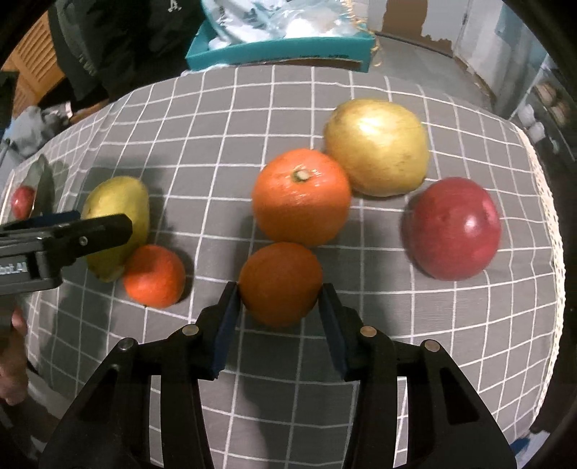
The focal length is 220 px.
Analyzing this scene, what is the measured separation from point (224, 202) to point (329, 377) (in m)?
0.150

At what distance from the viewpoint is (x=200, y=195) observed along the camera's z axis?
0.575 ft

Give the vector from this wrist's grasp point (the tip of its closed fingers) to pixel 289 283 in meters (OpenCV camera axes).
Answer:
(0.004, -0.014, -0.030)

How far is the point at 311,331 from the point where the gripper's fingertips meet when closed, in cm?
3.5

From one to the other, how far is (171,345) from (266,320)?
5.1 centimetres

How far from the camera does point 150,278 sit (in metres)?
0.118

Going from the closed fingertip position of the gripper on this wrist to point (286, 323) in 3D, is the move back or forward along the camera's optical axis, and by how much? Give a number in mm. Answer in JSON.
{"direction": "back", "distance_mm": 23}

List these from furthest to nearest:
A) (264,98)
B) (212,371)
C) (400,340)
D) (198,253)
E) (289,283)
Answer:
(264,98) > (198,253) > (400,340) > (289,283) > (212,371)

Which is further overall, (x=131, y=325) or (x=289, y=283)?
(x=131, y=325)

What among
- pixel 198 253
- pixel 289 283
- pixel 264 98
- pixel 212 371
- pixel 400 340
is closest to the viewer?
pixel 212 371

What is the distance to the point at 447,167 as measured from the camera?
160 millimetres

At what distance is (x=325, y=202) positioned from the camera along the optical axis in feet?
0.378

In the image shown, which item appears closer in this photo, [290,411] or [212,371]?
[212,371]

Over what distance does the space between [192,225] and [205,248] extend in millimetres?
23

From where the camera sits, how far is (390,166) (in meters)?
0.115

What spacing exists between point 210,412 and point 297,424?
6.0cm

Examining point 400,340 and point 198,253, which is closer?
point 400,340

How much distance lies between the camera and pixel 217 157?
184mm

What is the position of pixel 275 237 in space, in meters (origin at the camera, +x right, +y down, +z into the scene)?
(-0.002, 0.003, 0.132)

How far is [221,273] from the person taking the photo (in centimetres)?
15.4

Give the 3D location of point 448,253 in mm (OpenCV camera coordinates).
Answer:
(98, 12, 101)

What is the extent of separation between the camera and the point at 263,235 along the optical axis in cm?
16.2

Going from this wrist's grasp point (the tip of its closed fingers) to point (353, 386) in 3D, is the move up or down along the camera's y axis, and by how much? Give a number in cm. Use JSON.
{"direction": "down", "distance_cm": 6.5}

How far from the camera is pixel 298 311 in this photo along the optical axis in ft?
0.335

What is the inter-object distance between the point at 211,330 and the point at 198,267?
89mm

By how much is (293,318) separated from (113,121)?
12.07 inches

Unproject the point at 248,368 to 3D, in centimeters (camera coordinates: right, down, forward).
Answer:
(-2.0, 9.0, 12.8)
